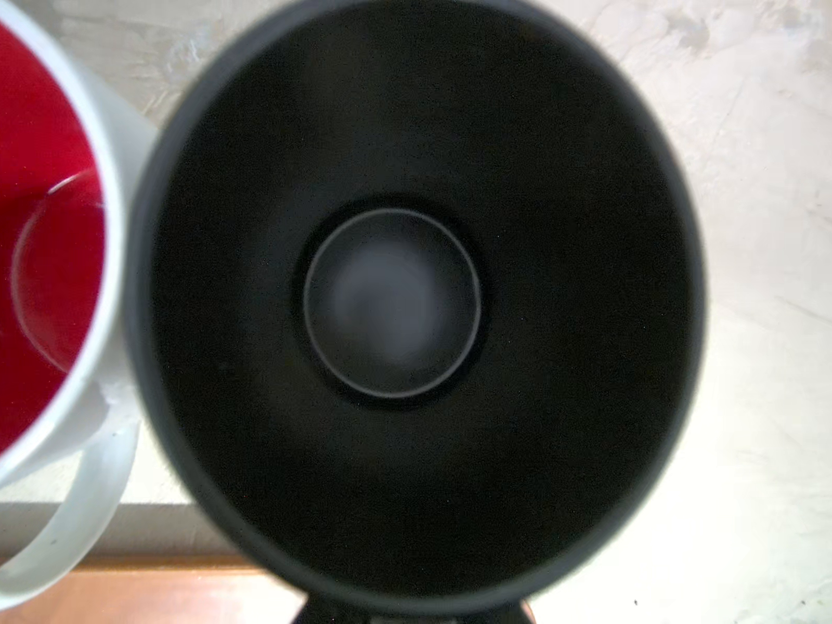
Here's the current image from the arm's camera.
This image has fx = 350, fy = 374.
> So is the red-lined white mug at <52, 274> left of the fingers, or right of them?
Left.
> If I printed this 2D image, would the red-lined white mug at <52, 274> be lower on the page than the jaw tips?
Nope.
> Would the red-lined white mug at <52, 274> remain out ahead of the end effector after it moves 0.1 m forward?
Nope.
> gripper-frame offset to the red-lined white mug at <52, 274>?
0.118 m to the left, 0.044 m up, 0.048 m forward.
